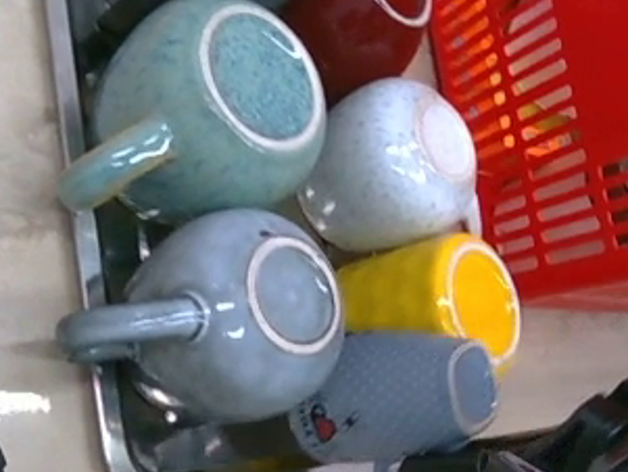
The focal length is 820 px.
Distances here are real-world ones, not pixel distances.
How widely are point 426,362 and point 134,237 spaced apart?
15.8 cm

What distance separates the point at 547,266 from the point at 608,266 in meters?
0.04

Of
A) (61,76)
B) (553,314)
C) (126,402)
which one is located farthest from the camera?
(553,314)

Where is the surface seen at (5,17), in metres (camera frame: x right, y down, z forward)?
(-0.150, -0.105, 0.400)

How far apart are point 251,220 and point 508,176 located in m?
0.28

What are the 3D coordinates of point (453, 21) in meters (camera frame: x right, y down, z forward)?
(0.103, -0.157, 0.630)

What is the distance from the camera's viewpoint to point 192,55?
14.12 inches

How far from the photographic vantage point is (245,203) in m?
0.38

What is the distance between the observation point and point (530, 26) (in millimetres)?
568

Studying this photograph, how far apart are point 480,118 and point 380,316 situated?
215 millimetres

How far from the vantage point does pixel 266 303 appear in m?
0.34

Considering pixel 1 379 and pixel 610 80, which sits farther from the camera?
pixel 610 80

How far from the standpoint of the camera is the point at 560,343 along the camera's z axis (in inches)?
25.88

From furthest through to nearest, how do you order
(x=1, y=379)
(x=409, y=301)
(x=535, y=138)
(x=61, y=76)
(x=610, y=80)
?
(x=535, y=138), (x=610, y=80), (x=409, y=301), (x=61, y=76), (x=1, y=379)

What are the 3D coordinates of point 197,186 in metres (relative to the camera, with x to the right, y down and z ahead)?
(-0.053, -0.021, 0.369)

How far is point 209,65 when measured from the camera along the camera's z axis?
362 mm

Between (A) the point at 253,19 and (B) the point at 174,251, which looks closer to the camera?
(B) the point at 174,251

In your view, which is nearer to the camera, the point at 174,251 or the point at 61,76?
the point at 174,251

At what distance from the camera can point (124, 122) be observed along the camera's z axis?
0.37 meters

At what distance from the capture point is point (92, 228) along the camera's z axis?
385 millimetres

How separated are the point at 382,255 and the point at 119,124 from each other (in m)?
0.17

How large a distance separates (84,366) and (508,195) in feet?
1.08

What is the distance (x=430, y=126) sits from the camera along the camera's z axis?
1.508 feet
